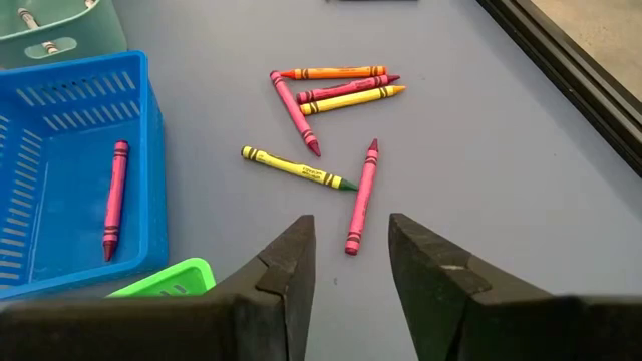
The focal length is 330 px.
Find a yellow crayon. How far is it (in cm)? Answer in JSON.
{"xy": [379, 93], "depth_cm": 27.1}
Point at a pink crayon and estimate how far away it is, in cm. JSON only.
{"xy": [366, 184], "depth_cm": 23.4}
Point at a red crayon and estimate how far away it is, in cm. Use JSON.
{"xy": [118, 170], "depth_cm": 23.5}
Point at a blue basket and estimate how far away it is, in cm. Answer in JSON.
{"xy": [78, 104], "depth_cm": 24.0}
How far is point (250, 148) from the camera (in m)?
0.245
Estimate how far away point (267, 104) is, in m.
0.273
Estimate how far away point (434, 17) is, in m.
0.325
